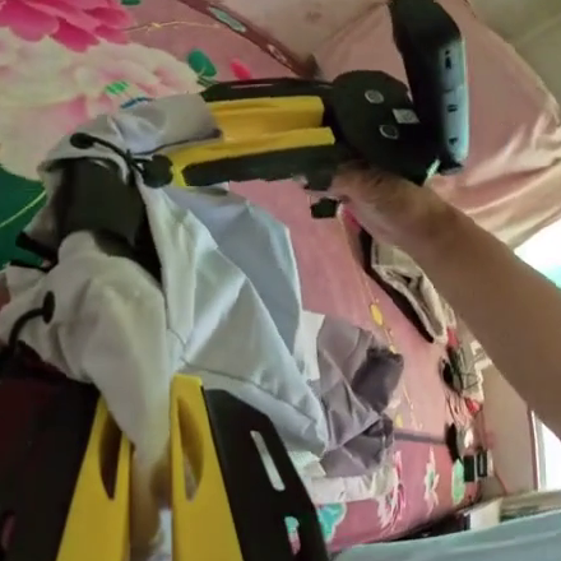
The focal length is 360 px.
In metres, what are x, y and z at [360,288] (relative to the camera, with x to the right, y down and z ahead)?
(0.201, 0.015, 0.935)

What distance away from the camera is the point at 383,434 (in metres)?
0.597

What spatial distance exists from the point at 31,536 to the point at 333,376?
54.8 cm

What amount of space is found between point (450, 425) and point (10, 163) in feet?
4.398

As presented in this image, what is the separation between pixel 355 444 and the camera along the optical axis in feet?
1.730

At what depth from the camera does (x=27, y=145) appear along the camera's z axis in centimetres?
40.0

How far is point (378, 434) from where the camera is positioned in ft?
1.927

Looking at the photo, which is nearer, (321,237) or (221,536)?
(221,536)

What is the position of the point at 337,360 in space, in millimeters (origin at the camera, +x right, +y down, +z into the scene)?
(99, 129, 613)

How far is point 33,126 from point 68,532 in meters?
0.558

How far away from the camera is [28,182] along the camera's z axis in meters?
0.371

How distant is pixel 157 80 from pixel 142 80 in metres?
0.051

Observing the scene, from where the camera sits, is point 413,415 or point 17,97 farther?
point 413,415

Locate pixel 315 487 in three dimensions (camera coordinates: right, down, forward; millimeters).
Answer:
(66, 282, 460)

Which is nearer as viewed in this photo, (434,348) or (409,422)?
(409,422)

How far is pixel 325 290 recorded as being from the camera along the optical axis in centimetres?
78.5

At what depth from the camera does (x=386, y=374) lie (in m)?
0.665

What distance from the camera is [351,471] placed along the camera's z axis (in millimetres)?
500

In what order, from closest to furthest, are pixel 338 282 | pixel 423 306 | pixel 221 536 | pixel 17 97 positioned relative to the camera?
pixel 221 536, pixel 17 97, pixel 338 282, pixel 423 306

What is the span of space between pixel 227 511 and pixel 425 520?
1038 millimetres

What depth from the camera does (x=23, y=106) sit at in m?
0.432

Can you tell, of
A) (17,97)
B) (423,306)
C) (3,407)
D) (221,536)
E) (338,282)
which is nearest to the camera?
(221,536)

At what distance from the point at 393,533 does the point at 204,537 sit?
0.848 metres
